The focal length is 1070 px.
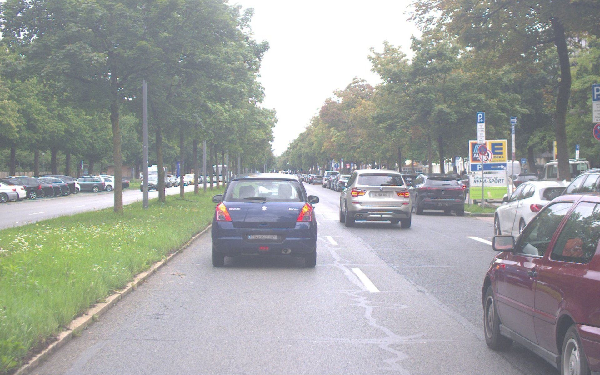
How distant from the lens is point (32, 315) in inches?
335

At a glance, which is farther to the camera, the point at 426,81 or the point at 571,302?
the point at 426,81

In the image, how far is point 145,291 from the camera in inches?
528

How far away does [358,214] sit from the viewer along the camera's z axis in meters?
29.6

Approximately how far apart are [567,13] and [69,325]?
1864cm

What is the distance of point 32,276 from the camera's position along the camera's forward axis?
12033mm

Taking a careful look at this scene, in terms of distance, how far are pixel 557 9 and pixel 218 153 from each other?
151 ft

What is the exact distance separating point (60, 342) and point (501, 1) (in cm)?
1901

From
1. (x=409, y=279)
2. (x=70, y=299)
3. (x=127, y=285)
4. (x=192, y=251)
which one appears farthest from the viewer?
(x=192, y=251)

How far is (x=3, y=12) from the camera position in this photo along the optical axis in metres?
27.8

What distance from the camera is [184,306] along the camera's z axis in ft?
39.3

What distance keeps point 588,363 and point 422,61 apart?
42.6m

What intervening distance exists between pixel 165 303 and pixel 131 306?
49 cm

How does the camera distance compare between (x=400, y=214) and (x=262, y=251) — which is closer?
(x=262, y=251)

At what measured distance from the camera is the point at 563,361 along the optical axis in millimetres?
7008

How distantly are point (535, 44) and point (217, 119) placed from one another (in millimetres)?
19422

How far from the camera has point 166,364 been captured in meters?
8.46

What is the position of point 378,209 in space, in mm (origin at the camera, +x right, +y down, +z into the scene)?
(2182, 695, 29006)

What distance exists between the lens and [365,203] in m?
29.1

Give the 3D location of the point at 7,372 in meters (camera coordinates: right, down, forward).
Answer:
(-1.98, 1.28, 7.30)

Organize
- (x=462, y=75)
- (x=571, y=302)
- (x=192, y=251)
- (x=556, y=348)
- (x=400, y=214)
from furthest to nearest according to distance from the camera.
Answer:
1. (x=462, y=75)
2. (x=400, y=214)
3. (x=192, y=251)
4. (x=556, y=348)
5. (x=571, y=302)

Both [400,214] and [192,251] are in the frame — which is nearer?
[192,251]

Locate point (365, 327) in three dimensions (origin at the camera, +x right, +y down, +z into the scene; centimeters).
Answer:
(66, 141, 1056)
